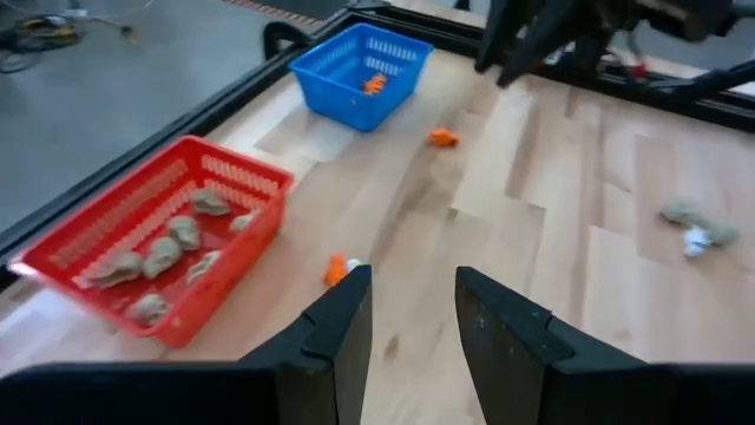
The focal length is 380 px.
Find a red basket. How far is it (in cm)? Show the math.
Position in the image: (116, 224)
Opposite edges: (111, 189), (231, 288)
Apparent span = sqrt((231 - 111)^2 + (288 - 189)^2) = 156 px
Real span ≈ 11.5 cm
Depth = focal length * real span / apparent span = 380 * 11.5 / 156 = 28.0 cm
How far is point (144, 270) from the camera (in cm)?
28.5
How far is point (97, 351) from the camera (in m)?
0.257
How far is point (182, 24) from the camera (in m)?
2.450
